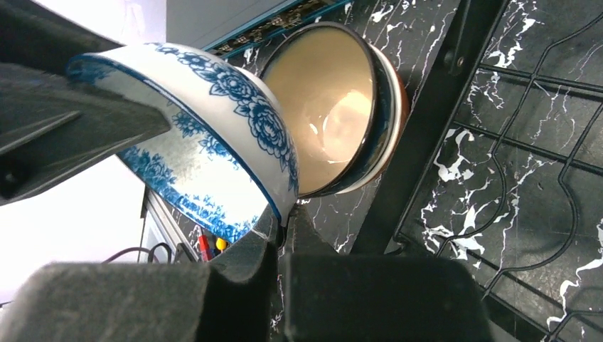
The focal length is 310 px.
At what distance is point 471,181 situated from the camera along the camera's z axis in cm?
21.9

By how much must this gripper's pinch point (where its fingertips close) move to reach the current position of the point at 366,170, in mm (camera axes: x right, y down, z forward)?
(49, -20, 49)

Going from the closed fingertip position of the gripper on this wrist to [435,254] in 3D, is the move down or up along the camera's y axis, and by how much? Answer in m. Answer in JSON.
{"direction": "down", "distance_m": 0.045}

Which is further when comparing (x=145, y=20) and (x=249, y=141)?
(x=145, y=20)

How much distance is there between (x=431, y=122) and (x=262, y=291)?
159 millimetres

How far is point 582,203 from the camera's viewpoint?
0.176 metres

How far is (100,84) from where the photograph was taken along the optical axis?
134 mm

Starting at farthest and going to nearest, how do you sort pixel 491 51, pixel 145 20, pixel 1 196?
pixel 145 20
pixel 491 51
pixel 1 196

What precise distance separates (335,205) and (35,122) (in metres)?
0.239

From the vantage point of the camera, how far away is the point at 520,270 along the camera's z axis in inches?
7.76

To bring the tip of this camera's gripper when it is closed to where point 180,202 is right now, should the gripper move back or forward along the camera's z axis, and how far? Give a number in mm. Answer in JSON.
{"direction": "forward", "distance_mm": 38}

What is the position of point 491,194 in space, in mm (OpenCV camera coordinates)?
(130, 14, 209)

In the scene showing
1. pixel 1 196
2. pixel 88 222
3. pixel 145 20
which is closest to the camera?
pixel 1 196

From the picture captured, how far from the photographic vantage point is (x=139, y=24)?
1.884 feet

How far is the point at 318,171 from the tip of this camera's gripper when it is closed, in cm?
10.3

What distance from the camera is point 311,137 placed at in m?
0.269

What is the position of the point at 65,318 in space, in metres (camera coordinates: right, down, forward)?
(-0.023, 0.014, 0.030)

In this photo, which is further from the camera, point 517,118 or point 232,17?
point 232,17

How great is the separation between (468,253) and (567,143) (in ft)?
0.303

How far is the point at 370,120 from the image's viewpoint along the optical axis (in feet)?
0.570

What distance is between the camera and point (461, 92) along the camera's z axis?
19.3cm

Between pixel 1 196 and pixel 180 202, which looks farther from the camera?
pixel 180 202

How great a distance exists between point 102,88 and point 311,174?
15.1 cm

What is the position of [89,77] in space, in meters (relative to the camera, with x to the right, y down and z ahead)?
(-0.092, -0.042, 0.132)

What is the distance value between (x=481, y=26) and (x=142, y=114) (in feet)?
0.595

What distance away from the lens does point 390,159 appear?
20.2 centimetres

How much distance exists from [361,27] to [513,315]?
0.849 feet
